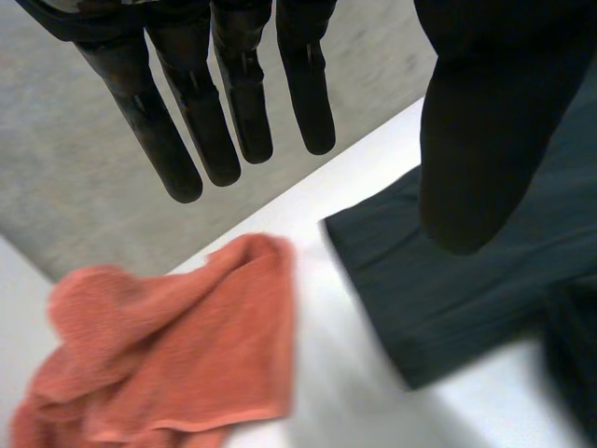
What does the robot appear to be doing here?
Handling or folding cloths

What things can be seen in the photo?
Black robot hand, orange cloth, dark cloth, white surface, grey floor

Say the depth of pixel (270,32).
0.628 m.

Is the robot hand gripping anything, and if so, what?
Nothing that can be seen

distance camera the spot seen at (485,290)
0.261 m.

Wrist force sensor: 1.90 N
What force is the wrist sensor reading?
1.90 N

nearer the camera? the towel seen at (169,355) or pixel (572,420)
Pixel (572,420).

